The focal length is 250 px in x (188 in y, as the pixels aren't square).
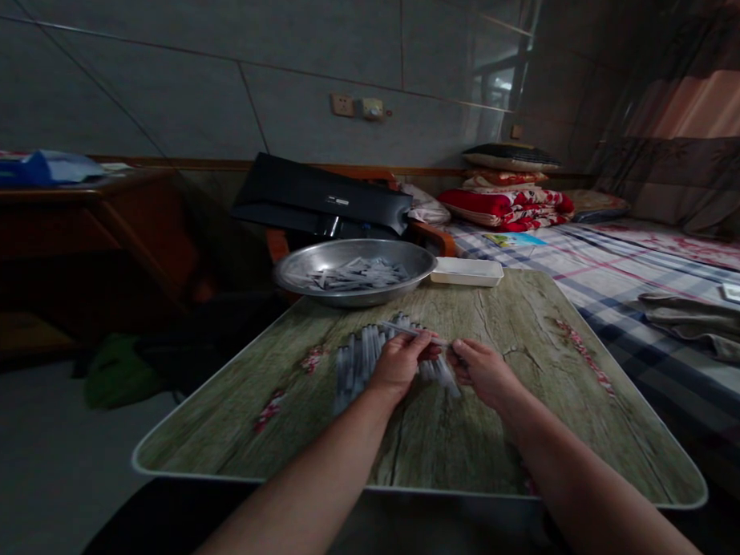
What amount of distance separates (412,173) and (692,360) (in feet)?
4.909

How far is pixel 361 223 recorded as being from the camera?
113.9 centimetres

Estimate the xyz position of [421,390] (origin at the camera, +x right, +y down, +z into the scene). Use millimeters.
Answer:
(80, 232, 388)

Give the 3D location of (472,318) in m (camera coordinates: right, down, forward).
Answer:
(0.226, 0.123, 0.526)

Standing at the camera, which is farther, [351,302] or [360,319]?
[351,302]

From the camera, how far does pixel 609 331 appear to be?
482mm

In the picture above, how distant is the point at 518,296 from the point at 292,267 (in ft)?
1.915

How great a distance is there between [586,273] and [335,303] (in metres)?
0.823

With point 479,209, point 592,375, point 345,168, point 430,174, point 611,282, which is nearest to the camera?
point 592,375

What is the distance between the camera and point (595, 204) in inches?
51.03

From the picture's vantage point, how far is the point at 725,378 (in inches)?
12.39

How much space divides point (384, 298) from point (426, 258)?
20.3 centimetres

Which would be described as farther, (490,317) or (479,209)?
(479,209)

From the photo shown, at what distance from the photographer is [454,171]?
4.762 feet

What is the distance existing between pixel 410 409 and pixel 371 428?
79mm

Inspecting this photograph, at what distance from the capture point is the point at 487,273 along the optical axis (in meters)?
0.692

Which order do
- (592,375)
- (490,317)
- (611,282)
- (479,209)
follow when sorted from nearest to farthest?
1. (592,375)
2. (490,317)
3. (611,282)
4. (479,209)

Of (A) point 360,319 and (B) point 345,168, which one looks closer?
(A) point 360,319

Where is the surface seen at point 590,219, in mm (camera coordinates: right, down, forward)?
(1428, -514, 1289)

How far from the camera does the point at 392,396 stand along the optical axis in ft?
1.079

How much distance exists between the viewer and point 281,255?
2.711 feet

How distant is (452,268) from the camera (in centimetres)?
75.0

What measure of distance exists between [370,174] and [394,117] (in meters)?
0.358
